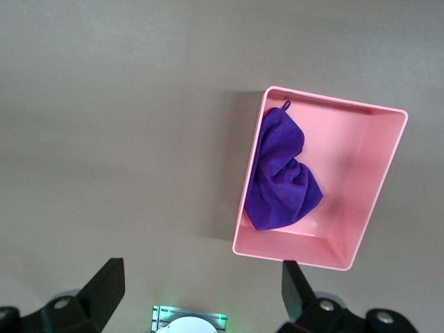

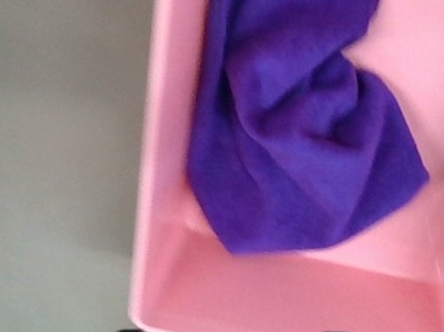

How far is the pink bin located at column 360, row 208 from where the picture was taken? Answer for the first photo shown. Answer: roughly 52.3 cm
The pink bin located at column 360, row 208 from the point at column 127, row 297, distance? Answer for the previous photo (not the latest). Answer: roughly 60.5 cm
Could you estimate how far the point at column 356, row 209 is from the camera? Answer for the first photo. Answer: roughly 53.4 cm
